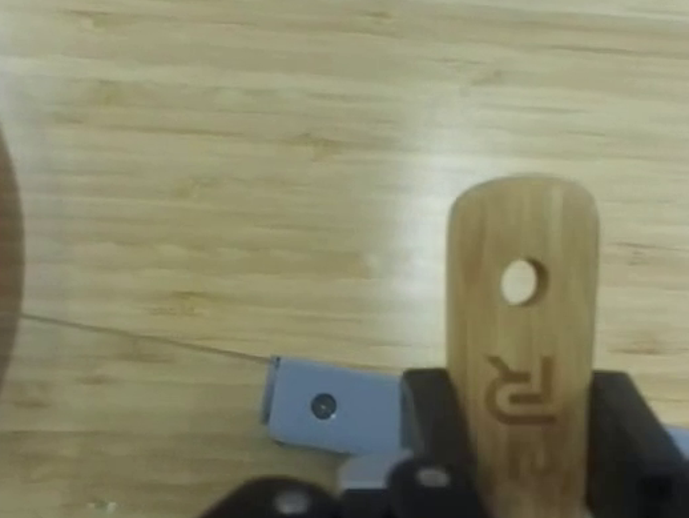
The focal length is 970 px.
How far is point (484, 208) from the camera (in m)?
0.153
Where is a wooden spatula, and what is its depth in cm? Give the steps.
Pixel: (524, 219)
Edge pixels: (457, 396), (586, 401)
Size in the image = √((586 - 457)² + (401 - 396)²) = 129 px
Real size ≈ 2.1 cm
Distance from the camera = focal length · real size / size in the image = 970 · 2.1 / 129 = 15.8 cm
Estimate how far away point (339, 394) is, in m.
0.253
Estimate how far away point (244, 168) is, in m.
0.328
